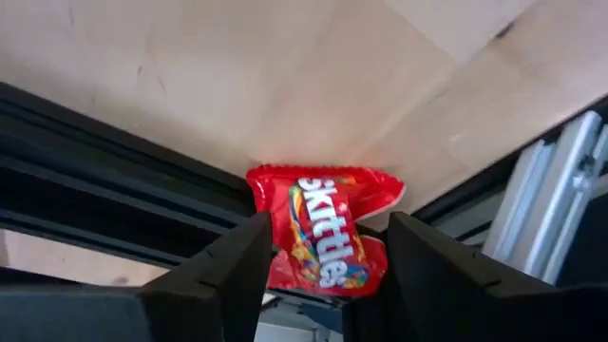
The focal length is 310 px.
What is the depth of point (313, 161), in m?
0.133
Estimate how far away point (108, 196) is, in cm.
12.1
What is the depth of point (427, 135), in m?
0.122
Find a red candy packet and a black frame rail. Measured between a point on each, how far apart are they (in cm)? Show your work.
Red candy packet: pixel (327, 205), depth ≈ 12.5 cm
Black frame rail: pixel (113, 151), depth ≈ 11.2 cm
Difference across the image ≈ 8.2 cm
Depth difference = 12.5 - 11.2 = 1.3 cm
Distance = sqrt(difference across the image^2 + depth difference^2) = sqrt(8.2^2 + 1.3^2) = 8.3 cm
